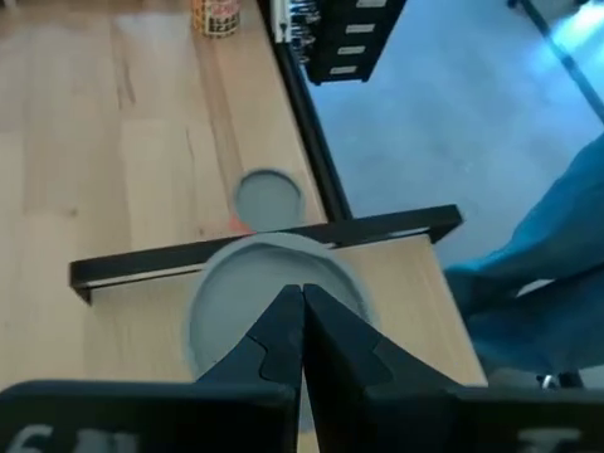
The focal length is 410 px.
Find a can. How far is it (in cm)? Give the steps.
Position in the image: (213, 23)
Opposite edges: (193, 18), (239, 18)
Size in pixels = 239 - 193 = 46 px
Actual size ≈ 5.7 cm
Distance from the camera = focal length × actual size / size in pixels = 410 × 5.7 / 46 = 50.8 cm
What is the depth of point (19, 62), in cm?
45.5
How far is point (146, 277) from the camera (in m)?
0.217
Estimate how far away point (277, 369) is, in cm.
6.2
